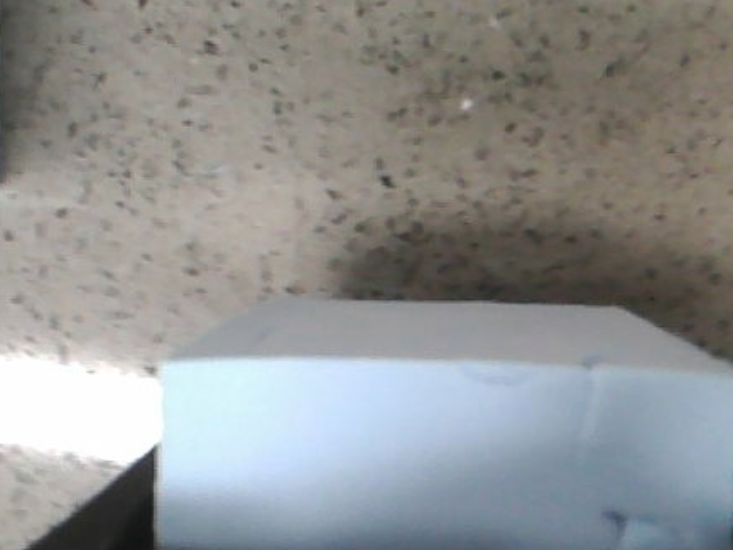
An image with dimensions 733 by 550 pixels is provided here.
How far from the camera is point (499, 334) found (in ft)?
0.35

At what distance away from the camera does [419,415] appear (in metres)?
0.09

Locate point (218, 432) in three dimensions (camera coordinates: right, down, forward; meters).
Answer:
(-0.015, 0.016, 0.088)

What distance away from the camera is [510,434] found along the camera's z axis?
0.09 meters

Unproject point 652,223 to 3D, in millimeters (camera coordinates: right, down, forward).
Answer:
(59, -11, 168)

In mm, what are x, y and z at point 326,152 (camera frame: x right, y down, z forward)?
(-8, -25, 170)

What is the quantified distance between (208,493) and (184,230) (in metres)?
0.09

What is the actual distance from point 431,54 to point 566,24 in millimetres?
29

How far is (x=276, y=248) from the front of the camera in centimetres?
17.1

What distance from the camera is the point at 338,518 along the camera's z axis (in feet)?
0.29

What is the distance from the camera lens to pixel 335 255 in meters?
0.17

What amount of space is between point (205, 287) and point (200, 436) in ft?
0.28

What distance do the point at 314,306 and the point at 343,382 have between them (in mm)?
43

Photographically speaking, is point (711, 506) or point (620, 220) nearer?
point (711, 506)

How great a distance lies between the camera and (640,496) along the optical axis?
8.5 cm

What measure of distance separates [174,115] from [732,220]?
0.12m

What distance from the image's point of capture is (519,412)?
0.282 ft

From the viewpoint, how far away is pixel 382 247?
0.17 m

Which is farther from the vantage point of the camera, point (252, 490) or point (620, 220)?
point (620, 220)

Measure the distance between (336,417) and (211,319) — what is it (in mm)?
88

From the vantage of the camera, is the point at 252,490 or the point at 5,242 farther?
the point at 5,242
